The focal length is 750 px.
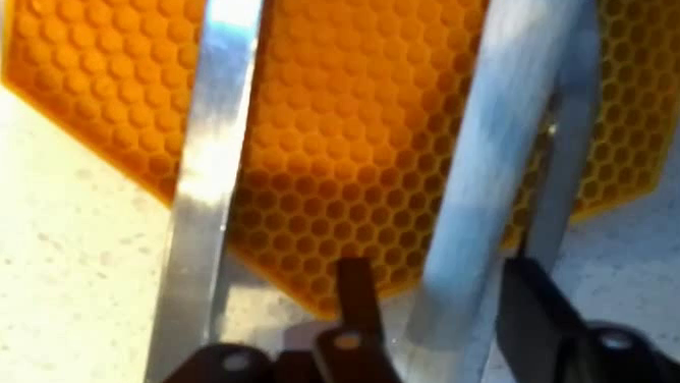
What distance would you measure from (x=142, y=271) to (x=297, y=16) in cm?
7.3

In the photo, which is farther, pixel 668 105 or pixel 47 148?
pixel 668 105

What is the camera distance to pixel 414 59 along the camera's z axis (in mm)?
181

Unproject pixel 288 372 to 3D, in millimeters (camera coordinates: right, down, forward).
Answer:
(-9, 30, 124)

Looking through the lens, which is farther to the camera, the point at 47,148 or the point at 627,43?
the point at 627,43

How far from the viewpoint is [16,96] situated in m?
0.166

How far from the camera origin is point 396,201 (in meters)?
0.188

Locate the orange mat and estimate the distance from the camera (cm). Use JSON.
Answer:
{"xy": [354, 32], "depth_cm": 17.6}

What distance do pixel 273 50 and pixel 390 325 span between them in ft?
0.265

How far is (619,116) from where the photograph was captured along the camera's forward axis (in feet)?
0.648

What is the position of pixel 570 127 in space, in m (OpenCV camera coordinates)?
(0.052, -0.014, 0.173)

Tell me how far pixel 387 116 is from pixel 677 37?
77 millimetres

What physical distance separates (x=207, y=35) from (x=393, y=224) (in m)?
0.066

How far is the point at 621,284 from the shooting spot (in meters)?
0.220

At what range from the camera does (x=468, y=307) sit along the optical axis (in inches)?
6.59

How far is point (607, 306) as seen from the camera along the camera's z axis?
0.221 metres

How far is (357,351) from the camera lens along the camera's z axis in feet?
0.403

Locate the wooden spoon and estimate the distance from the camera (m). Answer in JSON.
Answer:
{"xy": [520, 72], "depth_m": 0.147}

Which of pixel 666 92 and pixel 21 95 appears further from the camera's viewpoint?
pixel 666 92
